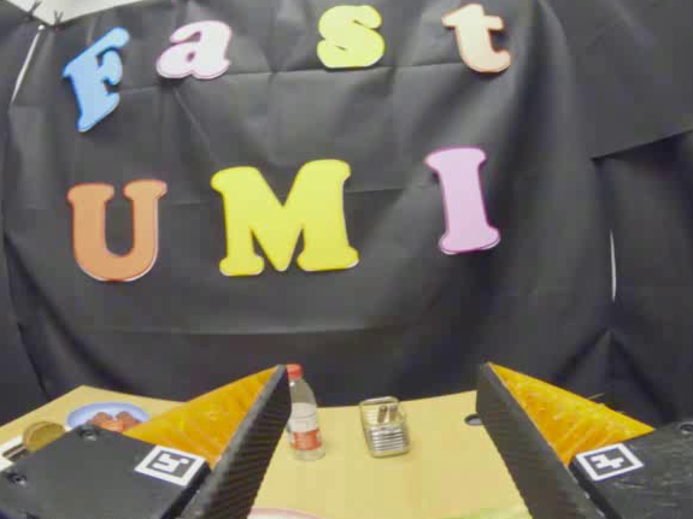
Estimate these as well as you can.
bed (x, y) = Not visible
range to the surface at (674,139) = 23 inches
